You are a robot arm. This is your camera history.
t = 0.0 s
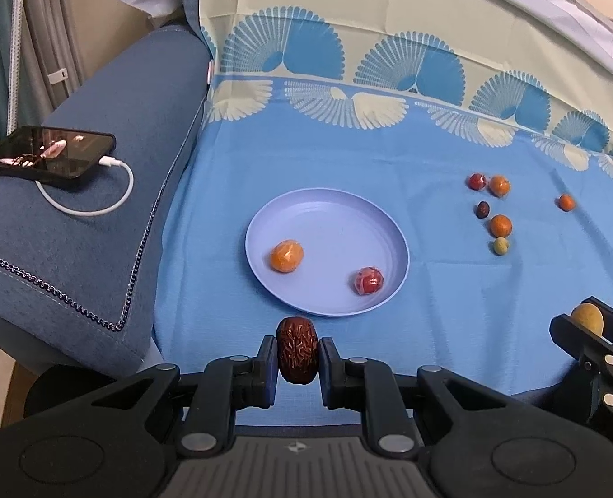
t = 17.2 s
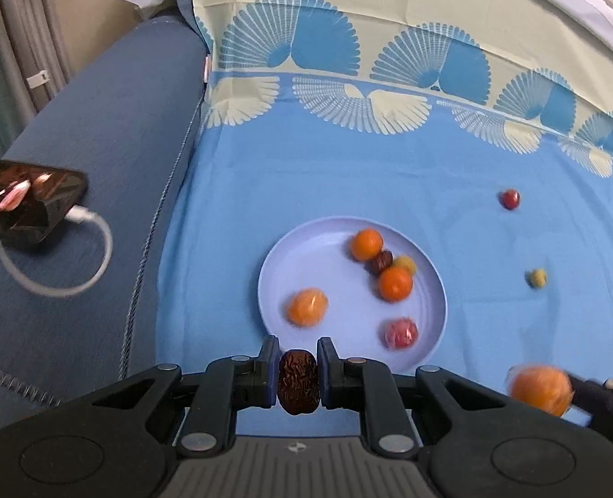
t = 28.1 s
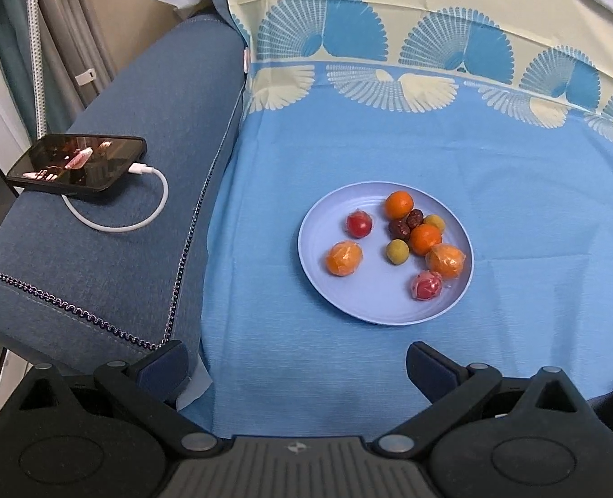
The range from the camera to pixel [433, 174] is 45.8 cm.
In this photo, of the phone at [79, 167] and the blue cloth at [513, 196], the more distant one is the blue cloth.
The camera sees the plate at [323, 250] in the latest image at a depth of 37.4 cm.
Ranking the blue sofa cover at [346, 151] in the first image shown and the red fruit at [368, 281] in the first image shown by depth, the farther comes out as the blue sofa cover.
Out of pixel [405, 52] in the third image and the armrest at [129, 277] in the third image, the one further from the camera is pixel [405, 52] in the third image.
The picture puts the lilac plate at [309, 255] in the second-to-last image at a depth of 37.3 cm.
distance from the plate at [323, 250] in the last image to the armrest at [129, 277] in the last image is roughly 20.8 cm
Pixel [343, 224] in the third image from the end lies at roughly 44.3 cm from the camera.
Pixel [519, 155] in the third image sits 47.9 cm from the camera.
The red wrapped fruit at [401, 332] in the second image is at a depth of 30.7 cm.
